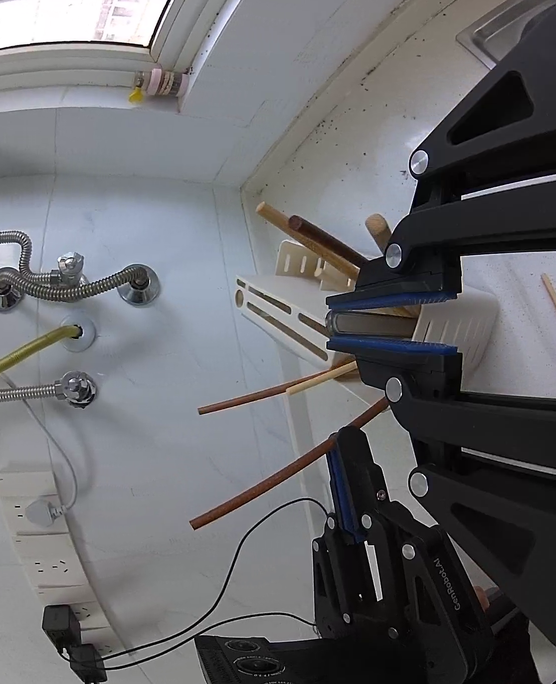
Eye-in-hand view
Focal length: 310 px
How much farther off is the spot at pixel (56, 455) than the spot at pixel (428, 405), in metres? 0.222 m
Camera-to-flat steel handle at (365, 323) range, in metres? 0.129 m
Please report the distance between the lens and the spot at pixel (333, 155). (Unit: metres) 0.392 m
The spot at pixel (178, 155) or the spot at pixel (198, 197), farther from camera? the spot at pixel (198, 197)
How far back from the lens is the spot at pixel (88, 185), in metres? 0.389 m
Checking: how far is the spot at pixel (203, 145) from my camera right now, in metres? 0.420 m
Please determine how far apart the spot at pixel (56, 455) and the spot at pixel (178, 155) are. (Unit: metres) 0.491 m
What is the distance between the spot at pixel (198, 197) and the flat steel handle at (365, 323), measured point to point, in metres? 0.486 m
